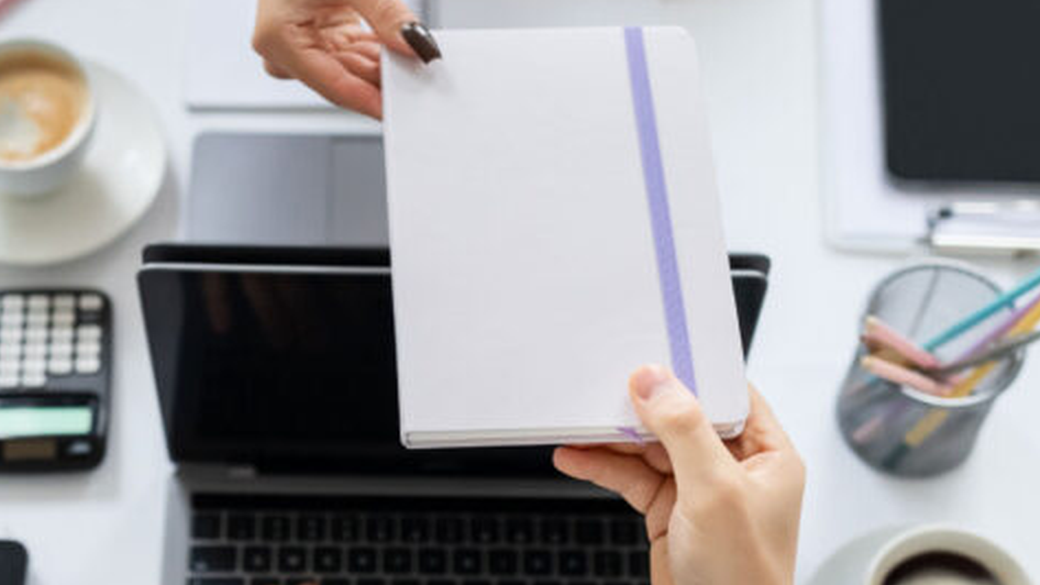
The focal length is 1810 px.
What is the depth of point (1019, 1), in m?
1.09
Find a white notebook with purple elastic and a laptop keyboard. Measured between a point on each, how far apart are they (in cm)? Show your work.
White notebook with purple elastic: at (555, 236), depth ≈ 78.0 cm
Laptop keyboard: at (440, 577), depth ≈ 98.0 cm
Offset across the image ≈ 17.9 cm
Depth offset = 98.0 − 78.0 = 20.0 cm
Straight-line distance = √(offset across the image² + depth offset²) = √(17.9² + 20.0²) = 26.8 cm
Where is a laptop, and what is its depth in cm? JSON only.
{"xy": [405, 555], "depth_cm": 98.3}
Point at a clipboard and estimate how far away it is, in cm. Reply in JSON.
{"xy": [1010, 201], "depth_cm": 105.5}
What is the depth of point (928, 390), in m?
0.93
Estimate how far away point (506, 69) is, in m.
0.80
